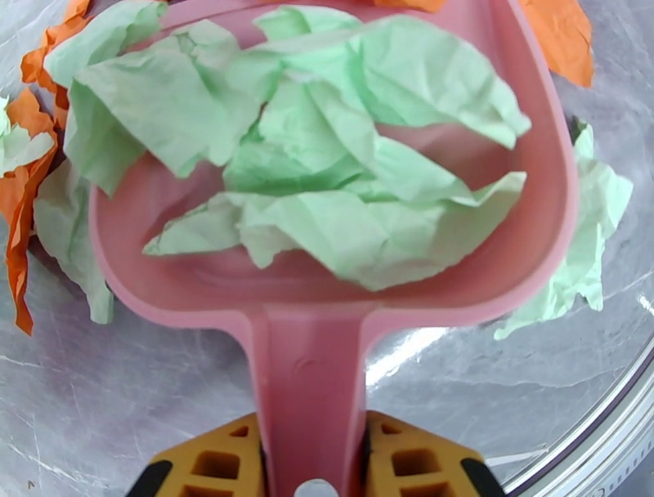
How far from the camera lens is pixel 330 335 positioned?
0.067m

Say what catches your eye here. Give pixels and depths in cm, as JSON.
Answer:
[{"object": "pink dustpan", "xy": [311, 360], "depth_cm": 6.8}]

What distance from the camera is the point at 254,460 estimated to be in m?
0.066

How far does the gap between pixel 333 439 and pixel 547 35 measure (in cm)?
16.4

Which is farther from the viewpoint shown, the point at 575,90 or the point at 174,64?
the point at 575,90

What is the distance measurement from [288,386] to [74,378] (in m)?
0.156

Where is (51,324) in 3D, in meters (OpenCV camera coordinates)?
(-0.146, 0.037, 0.140)

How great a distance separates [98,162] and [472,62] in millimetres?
102

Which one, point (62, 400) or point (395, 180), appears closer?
point (395, 180)

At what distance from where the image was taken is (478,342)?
5.19 inches

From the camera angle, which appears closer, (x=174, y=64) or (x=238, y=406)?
(x=174, y=64)

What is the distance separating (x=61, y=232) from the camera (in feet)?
0.412

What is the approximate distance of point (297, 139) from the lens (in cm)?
8.0

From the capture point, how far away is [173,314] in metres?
0.074

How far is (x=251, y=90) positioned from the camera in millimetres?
78

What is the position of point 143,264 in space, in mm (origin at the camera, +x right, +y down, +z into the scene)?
(-53, 2, 95)

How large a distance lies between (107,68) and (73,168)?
3.03 inches

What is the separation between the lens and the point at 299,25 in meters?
0.075
